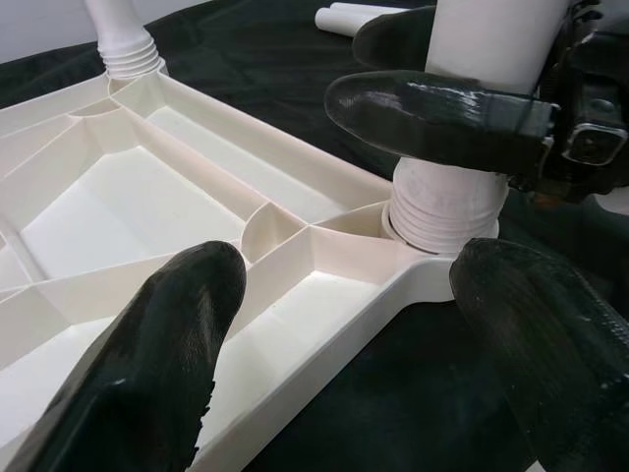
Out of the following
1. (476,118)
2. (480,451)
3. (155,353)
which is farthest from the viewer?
(480,451)

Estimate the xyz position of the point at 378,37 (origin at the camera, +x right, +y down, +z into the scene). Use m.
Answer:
(0.026, -0.086, 0.171)

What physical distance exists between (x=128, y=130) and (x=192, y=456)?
11.73 inches

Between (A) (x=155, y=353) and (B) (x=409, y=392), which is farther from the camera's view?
(B) (x=409, y=392)

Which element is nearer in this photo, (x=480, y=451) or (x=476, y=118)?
(x=476, y=118)

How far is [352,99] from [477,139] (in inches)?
1.45

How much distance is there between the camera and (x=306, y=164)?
263mm

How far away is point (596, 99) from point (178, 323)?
0.368 feet

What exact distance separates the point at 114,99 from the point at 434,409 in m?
0.324

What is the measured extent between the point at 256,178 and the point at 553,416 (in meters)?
0.241

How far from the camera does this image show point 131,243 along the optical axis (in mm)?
243

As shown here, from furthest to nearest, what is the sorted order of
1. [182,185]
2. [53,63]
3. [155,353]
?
[53,63] → [182,185] → [155,353]

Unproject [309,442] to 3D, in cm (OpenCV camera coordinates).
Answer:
(-0.4, 8.6, 16.5)

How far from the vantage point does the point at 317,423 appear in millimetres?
171

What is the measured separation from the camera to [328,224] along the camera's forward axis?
203 millimetres

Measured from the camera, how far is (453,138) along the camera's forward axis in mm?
107

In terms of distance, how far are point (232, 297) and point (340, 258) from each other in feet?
0.371

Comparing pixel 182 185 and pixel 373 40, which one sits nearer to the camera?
pixel 373 40

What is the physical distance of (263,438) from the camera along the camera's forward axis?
15.3 centimetres

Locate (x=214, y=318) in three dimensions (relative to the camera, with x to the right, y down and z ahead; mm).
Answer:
(-21, 17, 82)

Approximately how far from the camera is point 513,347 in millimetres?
75

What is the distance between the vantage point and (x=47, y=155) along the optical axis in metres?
0.279

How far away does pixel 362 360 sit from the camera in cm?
19.2
